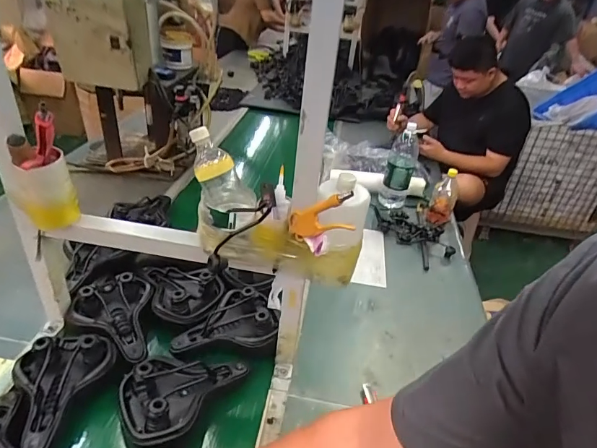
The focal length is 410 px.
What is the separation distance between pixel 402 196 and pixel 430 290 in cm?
52.3

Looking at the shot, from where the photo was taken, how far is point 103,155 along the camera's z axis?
5.389 ft

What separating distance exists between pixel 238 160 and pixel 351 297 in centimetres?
186.0

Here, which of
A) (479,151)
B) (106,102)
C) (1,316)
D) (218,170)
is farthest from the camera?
(479,151)

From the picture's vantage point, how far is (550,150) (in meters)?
2.369

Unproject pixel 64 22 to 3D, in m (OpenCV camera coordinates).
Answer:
(-0.754, -0.651, 1.347)

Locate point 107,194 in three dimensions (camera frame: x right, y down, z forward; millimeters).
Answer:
(-752, -118, 1645)

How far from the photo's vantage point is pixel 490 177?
195.5cm

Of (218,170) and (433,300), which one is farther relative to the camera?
(433,300)

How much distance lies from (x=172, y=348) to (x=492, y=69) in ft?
5.571

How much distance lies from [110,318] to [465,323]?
90.1 centimetres

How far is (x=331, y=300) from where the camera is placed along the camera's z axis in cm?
109.7

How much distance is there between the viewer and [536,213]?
257.8 cm

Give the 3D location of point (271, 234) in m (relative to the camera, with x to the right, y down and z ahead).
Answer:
(-0.047, 0.019, 0.728)

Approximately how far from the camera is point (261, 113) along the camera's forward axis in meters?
2.672

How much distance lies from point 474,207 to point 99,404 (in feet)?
5.842

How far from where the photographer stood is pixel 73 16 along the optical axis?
52.22 inches

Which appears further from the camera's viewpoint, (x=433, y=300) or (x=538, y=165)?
(x=538, y=165)

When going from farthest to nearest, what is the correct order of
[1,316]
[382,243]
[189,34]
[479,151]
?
[479,151] > [189,34] > [382,243] > [1,316]

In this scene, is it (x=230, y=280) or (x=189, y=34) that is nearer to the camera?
(x=230, y=280)

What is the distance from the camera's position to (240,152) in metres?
2.737

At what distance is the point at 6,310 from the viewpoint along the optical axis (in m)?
1.016

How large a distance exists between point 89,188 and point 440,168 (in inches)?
61.56
